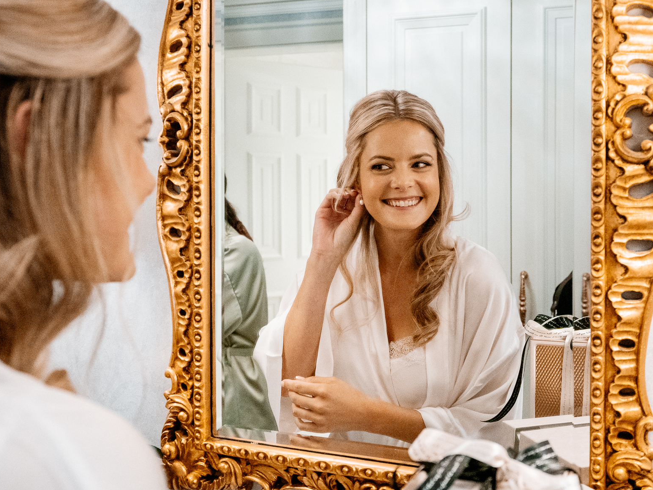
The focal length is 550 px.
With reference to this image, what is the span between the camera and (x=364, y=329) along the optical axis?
0.81 m

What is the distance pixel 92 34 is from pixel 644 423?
0.92m

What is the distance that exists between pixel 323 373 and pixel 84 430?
0.36 meters

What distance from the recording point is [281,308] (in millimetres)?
849

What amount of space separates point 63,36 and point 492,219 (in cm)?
62

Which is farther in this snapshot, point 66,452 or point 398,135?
point 398,135

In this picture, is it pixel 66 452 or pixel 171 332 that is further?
pixel 171 332

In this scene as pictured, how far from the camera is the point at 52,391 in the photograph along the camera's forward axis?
65cm

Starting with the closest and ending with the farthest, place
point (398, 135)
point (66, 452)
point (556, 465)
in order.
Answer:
point (66, 452), point (556, 465), point (398, 135)

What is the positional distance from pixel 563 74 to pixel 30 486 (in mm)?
766

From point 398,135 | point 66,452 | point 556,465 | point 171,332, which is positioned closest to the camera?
point 66,452

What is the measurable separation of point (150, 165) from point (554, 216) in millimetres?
632

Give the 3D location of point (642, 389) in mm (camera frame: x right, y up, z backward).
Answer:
(406, -186, -718)

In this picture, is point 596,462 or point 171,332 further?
point 171,332

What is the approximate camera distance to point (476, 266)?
30.3 inches

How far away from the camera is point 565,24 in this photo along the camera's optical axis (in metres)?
0.72

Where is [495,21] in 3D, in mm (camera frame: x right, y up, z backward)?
(225, 298, -737)

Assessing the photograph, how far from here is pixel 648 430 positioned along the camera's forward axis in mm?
717

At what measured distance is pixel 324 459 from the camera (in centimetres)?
82

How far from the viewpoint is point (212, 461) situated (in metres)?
0.89

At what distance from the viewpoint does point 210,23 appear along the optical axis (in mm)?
868

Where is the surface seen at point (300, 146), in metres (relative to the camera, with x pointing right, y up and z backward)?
(-0.04, 0.15, -0.81)

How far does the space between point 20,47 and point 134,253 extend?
0.37m
